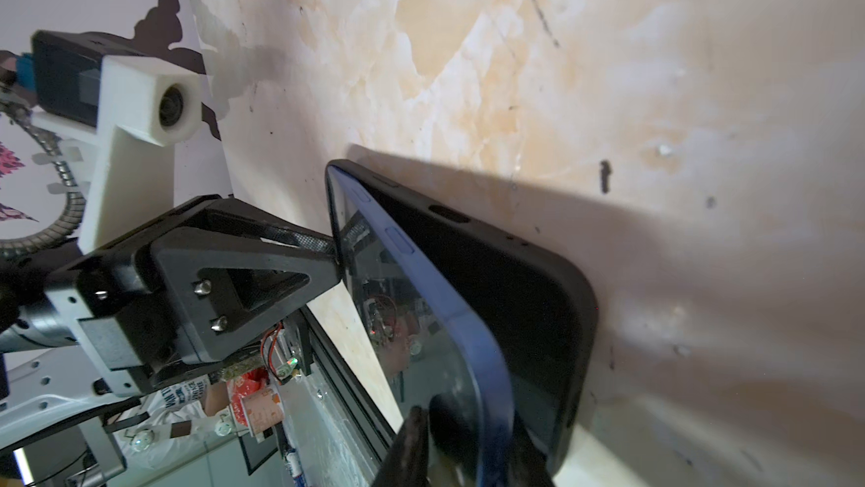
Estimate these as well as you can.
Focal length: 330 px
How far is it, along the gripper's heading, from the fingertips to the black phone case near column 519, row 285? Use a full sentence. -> The black phone case near column 519, row 285 lies ahead of the gripper tips, along the gripper axis, by 1.1 centimetres.
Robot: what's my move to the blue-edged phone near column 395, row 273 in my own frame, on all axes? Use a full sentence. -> The displacement from the fingertips to the blue-edged phone near column 395, row 273 in the end-effector frame is 1.7 centimetres to the left, 3.4 centimetres up and 2.1 centimetres forward.
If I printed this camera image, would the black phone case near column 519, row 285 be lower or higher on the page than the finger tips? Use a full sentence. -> In the camera image, the black phone case near column 519, row 285 appears higher than the finger tips.
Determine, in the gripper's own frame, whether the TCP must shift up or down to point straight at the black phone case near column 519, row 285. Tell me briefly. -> You'd move up.
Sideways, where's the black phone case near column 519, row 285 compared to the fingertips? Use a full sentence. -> Centering the tool tip on the black phone case near column 519, row 285 calls for a sideways translation of 1.8 centimetres to the right.
